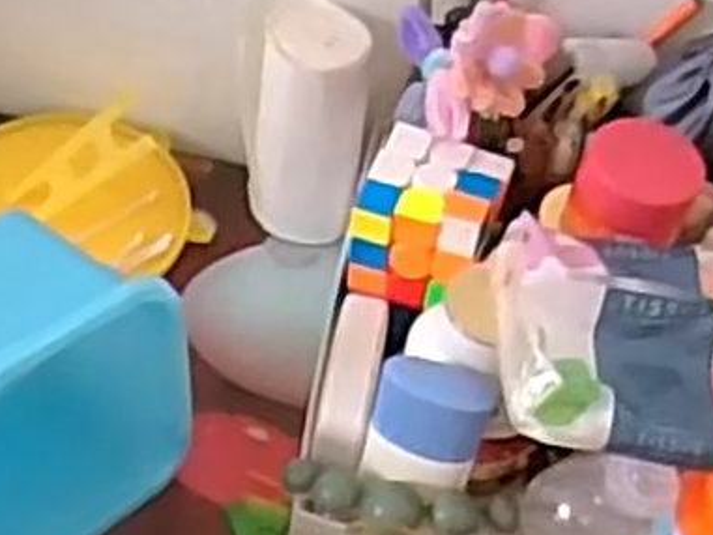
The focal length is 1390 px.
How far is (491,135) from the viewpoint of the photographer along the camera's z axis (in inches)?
24.92

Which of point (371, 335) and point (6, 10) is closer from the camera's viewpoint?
point (371, 335)

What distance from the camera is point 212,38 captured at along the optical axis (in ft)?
2.336

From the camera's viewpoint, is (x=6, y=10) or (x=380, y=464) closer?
(x=380, y=464)

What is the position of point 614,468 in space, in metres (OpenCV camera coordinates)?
(0.097, 0.076, 0.534)

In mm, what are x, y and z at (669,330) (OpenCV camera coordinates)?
(116, 23, 528)

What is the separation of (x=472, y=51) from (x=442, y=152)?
47 millimetres

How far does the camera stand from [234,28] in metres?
0.698

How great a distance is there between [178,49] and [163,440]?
0.229 metres

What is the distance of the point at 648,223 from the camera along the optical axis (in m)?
0.564

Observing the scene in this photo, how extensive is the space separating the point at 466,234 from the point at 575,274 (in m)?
0.064

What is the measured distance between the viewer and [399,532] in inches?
21.73

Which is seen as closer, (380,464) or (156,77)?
(380,464)

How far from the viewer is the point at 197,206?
735 mm

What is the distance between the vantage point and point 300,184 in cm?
69.5

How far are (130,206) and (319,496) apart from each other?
217 millimetres

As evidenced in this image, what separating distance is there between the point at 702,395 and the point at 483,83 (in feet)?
0.522

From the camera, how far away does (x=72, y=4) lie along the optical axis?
0.742 meters

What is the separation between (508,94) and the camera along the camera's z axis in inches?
23.56

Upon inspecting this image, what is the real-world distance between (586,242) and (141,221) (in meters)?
0.250

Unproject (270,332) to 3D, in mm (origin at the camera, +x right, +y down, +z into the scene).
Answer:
(-44, 33, 715)
